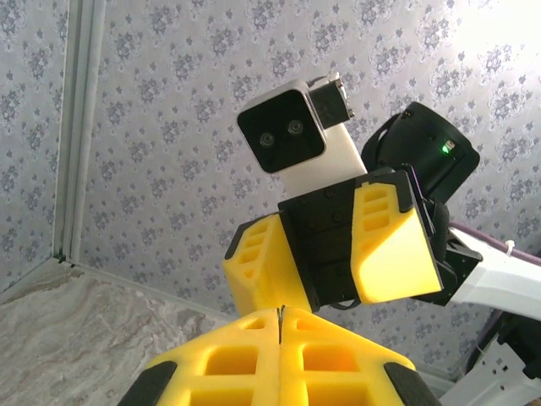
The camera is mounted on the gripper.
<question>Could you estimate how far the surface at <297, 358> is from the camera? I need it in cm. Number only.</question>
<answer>6.6</answer>
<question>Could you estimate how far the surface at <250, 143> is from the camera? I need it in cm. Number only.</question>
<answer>19.3</answer>
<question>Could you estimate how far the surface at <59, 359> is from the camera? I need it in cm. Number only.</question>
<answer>55.6</answer>
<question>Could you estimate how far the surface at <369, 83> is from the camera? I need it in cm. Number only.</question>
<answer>60.1</answer>
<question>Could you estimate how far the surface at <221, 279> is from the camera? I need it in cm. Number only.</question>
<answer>80.8</answer>
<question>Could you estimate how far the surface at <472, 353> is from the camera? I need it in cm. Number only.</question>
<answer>78.5</answer>
